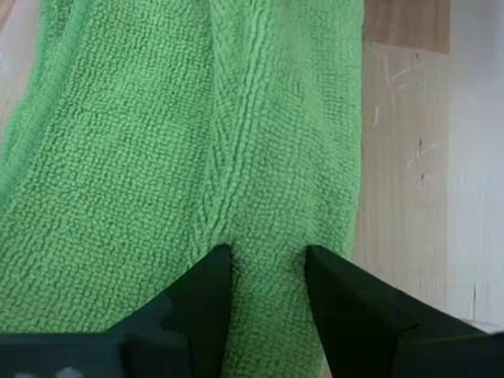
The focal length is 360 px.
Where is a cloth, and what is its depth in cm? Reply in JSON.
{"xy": [261, 243], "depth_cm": 10.8}
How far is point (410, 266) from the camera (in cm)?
11.6
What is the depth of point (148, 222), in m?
0.114
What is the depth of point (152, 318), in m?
0.063
